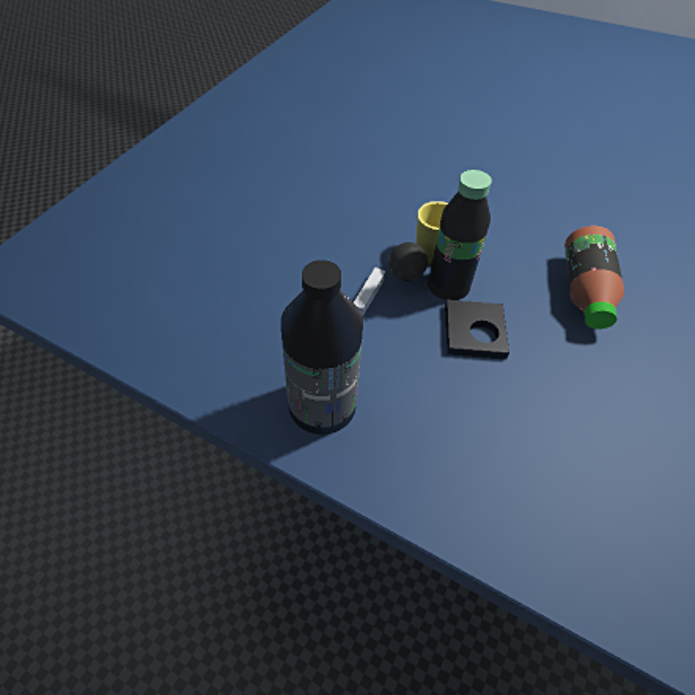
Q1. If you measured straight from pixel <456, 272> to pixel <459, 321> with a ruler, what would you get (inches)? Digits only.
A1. 2

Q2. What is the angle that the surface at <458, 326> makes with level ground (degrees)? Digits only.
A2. 0

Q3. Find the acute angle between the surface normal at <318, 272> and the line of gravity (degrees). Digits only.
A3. 0

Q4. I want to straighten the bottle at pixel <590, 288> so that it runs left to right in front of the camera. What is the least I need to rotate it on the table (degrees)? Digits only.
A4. 80

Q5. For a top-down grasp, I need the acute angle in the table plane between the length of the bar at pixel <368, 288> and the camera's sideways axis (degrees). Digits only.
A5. 65

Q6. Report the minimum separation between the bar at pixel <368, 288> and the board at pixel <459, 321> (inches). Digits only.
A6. 3

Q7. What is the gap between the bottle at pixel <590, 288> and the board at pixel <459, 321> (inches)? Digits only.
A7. 3

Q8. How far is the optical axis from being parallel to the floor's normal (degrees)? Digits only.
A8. 37

